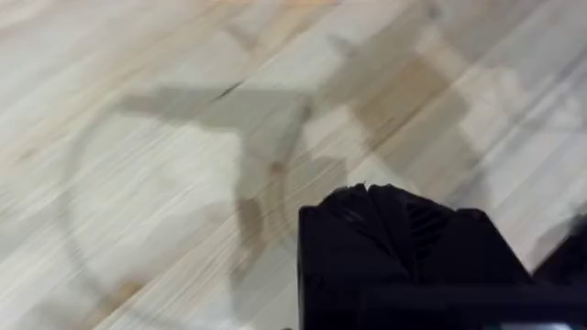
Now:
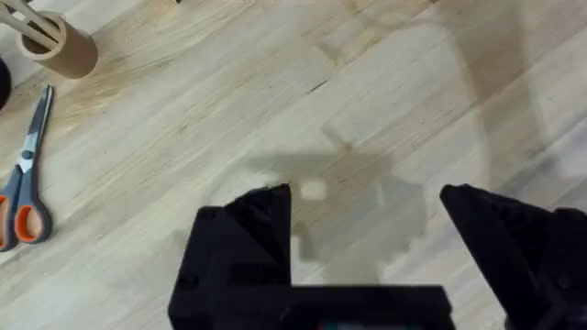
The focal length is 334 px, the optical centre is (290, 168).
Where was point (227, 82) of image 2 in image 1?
[93, 81]
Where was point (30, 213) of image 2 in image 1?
out of view
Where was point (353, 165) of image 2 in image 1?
[283, 191]
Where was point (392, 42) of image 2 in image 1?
[324, 30]
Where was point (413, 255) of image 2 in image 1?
hidden
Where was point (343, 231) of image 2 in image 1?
[274, 274]
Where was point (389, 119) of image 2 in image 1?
[324, 131]
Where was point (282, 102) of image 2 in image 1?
[183, 111]
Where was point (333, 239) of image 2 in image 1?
[262, 286]
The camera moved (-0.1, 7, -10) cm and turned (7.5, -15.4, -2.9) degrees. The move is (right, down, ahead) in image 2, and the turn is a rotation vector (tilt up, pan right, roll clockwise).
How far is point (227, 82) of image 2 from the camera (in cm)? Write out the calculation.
Same point in image 1: (93, 81)
Lens distortion: small
Corrected for the turn = (93, 81) rotated by (-7.5, 15.4, 2.9) degrees = (206, 127)
Shift in y = 127 - 82 = 45 px
Pixels from centre = 127 - 168 = -41 px
Depth = (focal length * move down - pixels from centre * move ahead) / shift = (334 * 7 - (-41) * (-10)) / 45 = (2338 - 410) / 45 = 1928 / 45 = 42.8 cm
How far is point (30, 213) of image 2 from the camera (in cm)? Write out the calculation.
Same point in image 1: out of view, so can't triangulate
Estimated depth ≈ 40.8 cm
